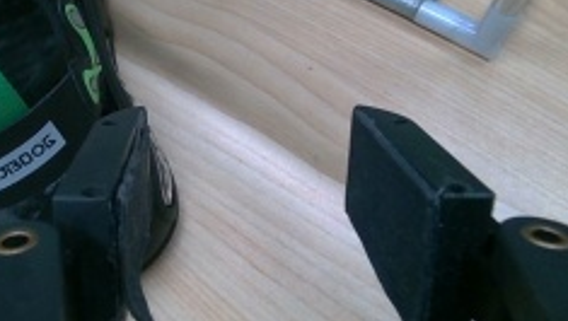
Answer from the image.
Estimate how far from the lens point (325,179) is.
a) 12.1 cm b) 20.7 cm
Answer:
b
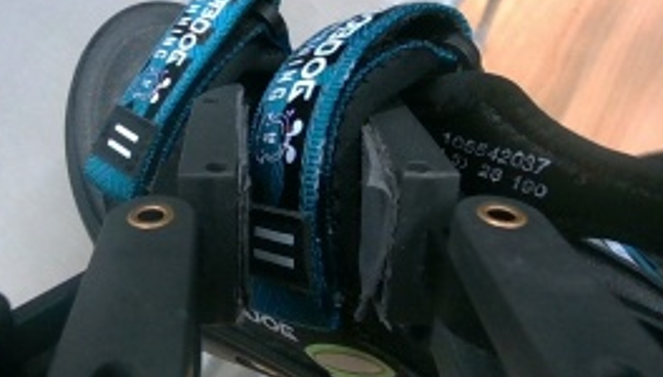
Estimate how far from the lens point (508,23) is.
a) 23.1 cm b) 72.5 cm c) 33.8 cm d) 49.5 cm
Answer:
d
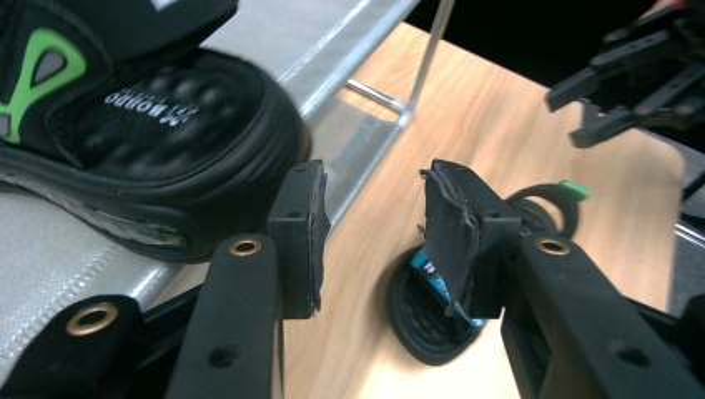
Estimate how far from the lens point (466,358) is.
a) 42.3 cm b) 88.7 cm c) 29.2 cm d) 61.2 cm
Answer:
c
